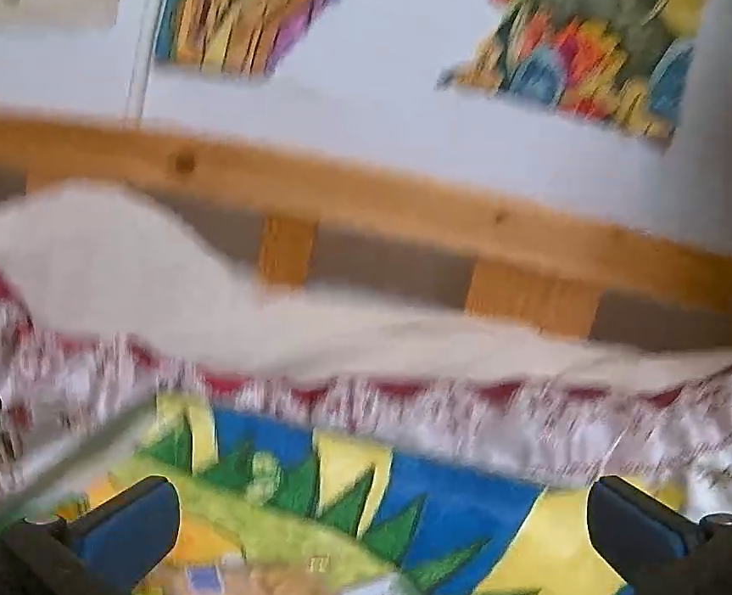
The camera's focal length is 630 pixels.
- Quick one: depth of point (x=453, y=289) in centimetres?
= 56.2
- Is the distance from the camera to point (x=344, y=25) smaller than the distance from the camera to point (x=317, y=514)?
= No.
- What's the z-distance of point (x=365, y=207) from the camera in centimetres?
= 55.1
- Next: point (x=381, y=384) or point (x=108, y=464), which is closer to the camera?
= point (x=108, y=464)
